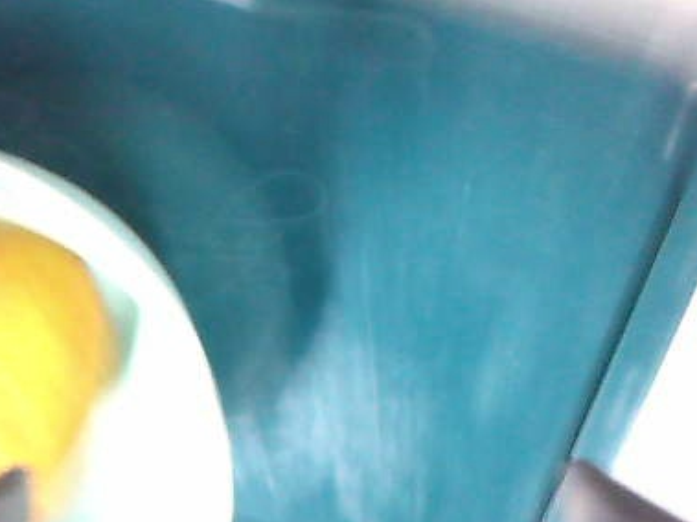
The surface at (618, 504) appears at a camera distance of 10.7 cm.
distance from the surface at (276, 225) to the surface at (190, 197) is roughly 2.2 cm
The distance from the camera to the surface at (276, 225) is 20.2 cm.
